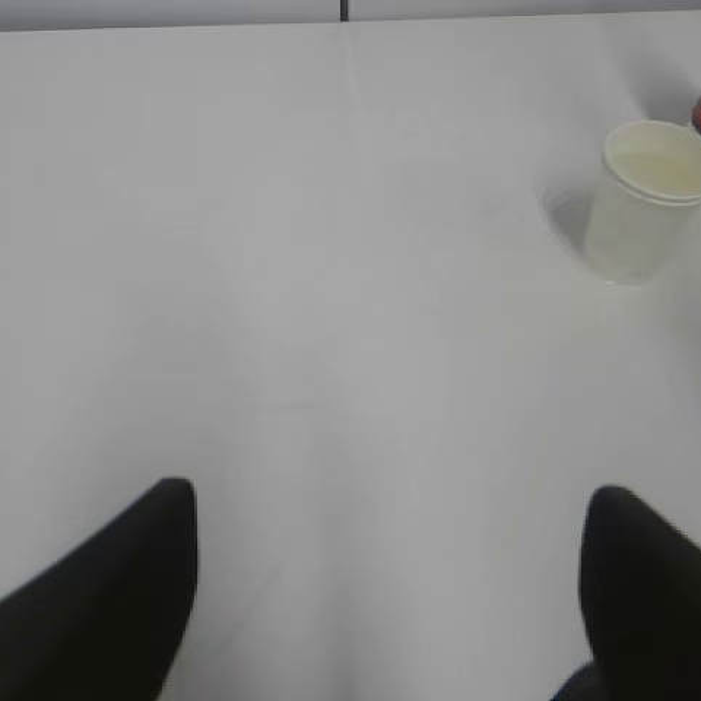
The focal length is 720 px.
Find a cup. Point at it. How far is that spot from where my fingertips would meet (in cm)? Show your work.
Where the fingertips would meet: pixel (400, 538), depth: about 12.0 cm
Cup: pixel (665, 168), depth: about 42.5 cm
Forward = object depth - fingertip depth = 42.5 - 12.0 = 30.5 cm
Right of the fingertips: about 16.3 cm
Down from the fingertips: about -12.8 cm
Straight-line distance = sqrt(forward^2 + right^2 + down^2) = sqrt(30.5^2 + 16.3^2 + (-12.8)^2) = 36.9 cm
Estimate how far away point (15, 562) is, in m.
0.332
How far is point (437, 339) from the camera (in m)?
0.433
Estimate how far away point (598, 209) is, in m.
0.447
